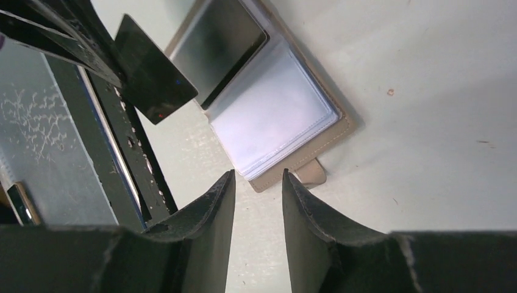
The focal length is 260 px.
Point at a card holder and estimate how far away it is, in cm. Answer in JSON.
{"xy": [274, 116], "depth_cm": 19.7}
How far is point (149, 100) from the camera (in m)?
0.181
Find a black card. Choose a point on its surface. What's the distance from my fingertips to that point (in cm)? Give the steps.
Where the fingertips would meet: at (257, 176), depth ≈ 14.9 cm
Black card: at (152, 80), depth ≈ 16.6 cm
Ahead = object depth − fingertip depth = 16.6 − 14.9 = 1.7 cm
Right of the fingertips ≈ -6.7 cm
Down from the fingertips ≈ -5.9 cm
Straight-line distance = √(ahead² + right² + down²) = √(1.7² + (-6.7)² + (-5.9)²) = 9.1 cm
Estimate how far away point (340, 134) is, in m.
0.182
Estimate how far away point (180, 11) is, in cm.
23.0
